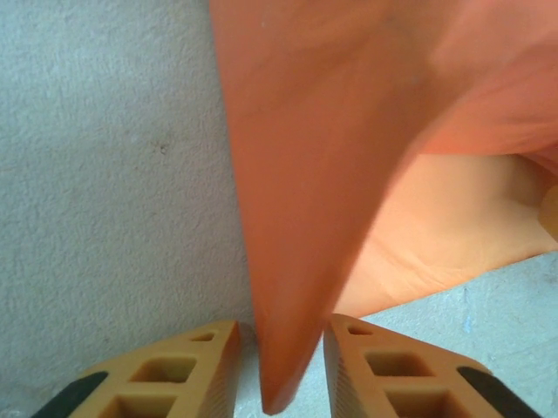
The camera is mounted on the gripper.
For the spot at pixel [526, 171] and the spot at pixel [336, 367], which is farther from the camera? Reply in plain English.
=> Between the spot at pixel [526, 171] and the spot at pixel [336, 367], the object deeper in the scene is the spot at pixel [526, 171].
Check whether the distance from the camera to the spot at pixel [326, 205] is below 6 centimetres.
=> No.
Tell me the distance from the viewpoint to the spot at pixel [395, 87]. Reply in plain English.
=> The range from the camera to the spot at pixel [395, 87] is 9.0 centimetres.
In this picture, how far from the camera is the spot at pixel [503, 373]? Reply in plain English.
=> The camera sees the spot at pixel [503, 373] at a depth of 14.6 centimetres.
Checking: how far is the spot at pixel [231, 18] from my camera right now? Reply in plain English.
=> The distance between the camera and the spot at pixel [231, 18] comes out to 8.3 centimetres.
